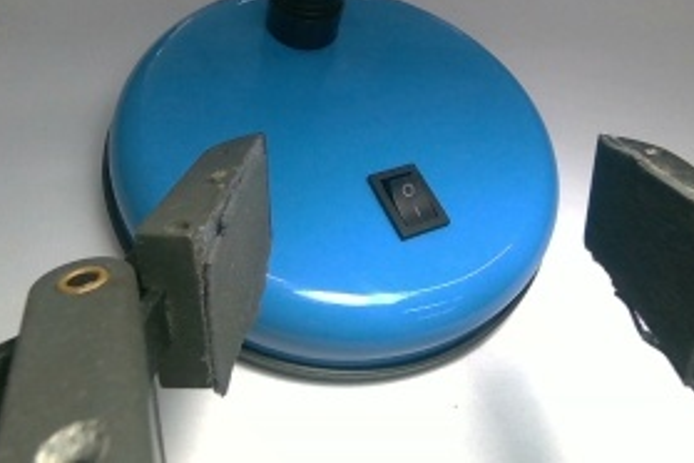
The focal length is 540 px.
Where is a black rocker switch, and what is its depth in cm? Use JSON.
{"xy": [409, 202], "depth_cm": 14.5}
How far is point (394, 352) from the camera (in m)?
0.134
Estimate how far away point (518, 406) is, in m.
0.142
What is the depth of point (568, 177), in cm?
20.0
